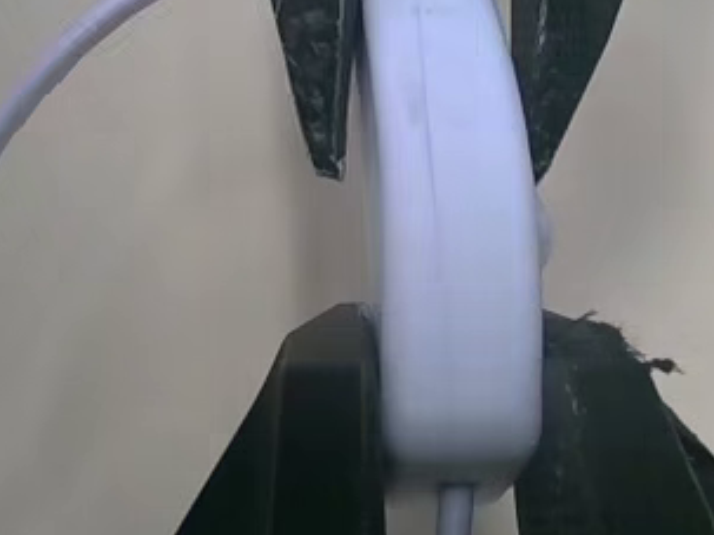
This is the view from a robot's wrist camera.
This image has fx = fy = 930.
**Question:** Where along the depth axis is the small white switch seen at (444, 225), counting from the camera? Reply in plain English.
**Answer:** The camera's distance to the small white switch seen at (444, 225) comes out to 75 millimetres.

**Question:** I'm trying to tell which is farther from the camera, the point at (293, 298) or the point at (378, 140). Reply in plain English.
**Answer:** Of the point at (293, 298) and the point at (378, 140), the camera is farther from the point at (293, 298).

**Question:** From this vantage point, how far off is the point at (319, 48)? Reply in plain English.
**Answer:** Relative to the camera, the point at (319, 48) sits at a depth of 94 millimetres.

